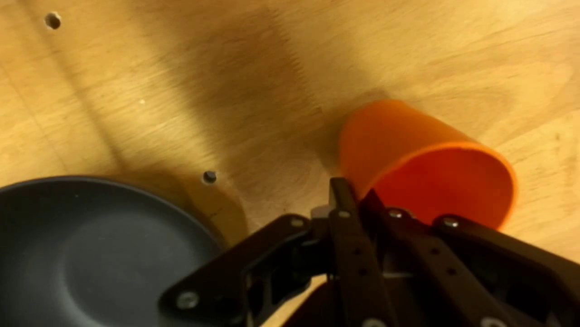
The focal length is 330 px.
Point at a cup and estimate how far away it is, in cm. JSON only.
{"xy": [403, 129], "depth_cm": 16.6}
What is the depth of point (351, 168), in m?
0.174
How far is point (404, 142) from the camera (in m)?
0.152
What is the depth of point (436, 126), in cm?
16.3
